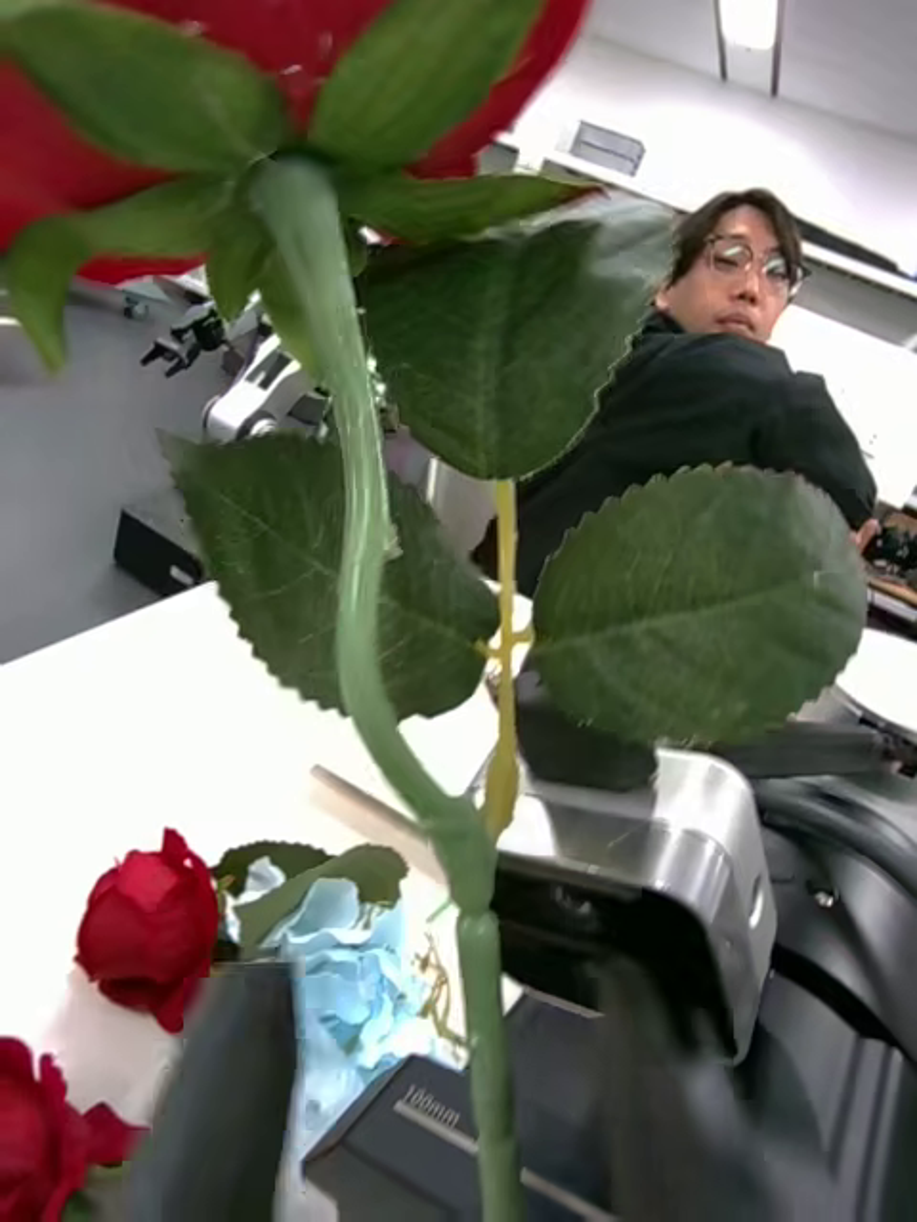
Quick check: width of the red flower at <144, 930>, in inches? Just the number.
2.6
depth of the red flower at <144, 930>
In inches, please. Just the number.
14.1
